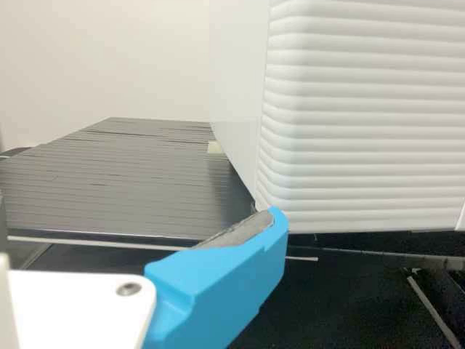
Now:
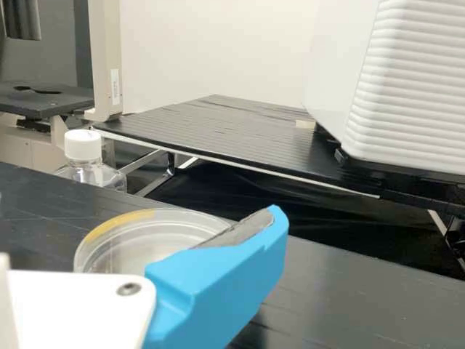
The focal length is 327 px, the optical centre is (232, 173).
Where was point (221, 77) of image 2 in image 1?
[120, 95]
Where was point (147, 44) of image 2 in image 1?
[20, 67]
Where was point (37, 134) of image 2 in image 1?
out of view
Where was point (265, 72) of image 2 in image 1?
[170, 84]
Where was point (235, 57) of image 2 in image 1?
[132, 70]
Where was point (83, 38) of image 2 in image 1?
out of view
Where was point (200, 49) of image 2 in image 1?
[88, 65]
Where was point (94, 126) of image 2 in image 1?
out of view
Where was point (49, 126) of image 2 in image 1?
out of view
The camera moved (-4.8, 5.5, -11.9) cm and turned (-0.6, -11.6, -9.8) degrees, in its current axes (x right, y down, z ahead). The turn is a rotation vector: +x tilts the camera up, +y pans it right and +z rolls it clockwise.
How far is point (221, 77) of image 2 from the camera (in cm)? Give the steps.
Match in image 1: (120, 95)
Lens distortion: small
Without the rotation = (120, 95) rotated by (0.6, 11.6, 9.8) degrees = (204, 83)
Parallax in x = 204 - 221 = -17 px
Pixels from centre = 204 - 232 = -28 px
Depth = (focal length * move right - pixels from centre * move ahead) / parallax = (327 * (-4.8) - (-28) * (-11.9)) / (-17) = (-1569.6 - 333.2) / (-17) = -1902.8 / (-17) = 111.9 cm
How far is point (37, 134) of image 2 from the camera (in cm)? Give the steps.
Match in image 1: out of view, so can't triangulate
Depth by eye: about 49.8 cm
